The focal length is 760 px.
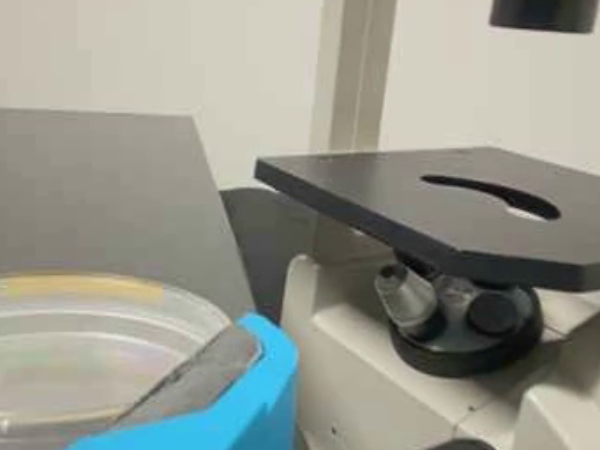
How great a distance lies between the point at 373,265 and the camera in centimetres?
45.4

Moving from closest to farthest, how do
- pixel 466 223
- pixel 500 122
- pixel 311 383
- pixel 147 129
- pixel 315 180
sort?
pixel 466 223 < pixel 315 180 < pixel 311 383 < pixel 147 129 < pixel 500 122

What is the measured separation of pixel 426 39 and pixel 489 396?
2.151 ft

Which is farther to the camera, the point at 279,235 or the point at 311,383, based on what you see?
the point at 279,235

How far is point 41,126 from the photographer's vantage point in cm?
58.5

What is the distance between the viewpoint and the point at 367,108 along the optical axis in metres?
0.489

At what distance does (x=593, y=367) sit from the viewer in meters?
0.313

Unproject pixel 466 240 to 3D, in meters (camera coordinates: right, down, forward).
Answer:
(0.065, 0.006, 0.302)

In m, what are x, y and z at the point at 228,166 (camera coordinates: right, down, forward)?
(-0.104, -0.084, 1.115)

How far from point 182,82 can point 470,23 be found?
0.397 m

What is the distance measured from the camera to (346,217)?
34.6cm

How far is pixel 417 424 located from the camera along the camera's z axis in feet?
1.201

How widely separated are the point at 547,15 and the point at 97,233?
221 mm

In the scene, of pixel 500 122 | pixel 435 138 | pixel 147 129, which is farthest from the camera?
pixel 435 138

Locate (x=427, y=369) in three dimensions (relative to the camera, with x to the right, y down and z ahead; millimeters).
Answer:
(63, 71, 375)

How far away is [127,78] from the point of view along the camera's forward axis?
106.1 cm

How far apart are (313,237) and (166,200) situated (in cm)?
8.7

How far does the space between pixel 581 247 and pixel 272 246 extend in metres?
0.543

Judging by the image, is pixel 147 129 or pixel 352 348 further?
pixel 147 129

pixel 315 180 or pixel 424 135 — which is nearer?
pixel 315 180

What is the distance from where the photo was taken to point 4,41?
40.49 inches

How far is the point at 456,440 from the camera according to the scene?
0.335 m

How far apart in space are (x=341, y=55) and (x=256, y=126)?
0.642 meters
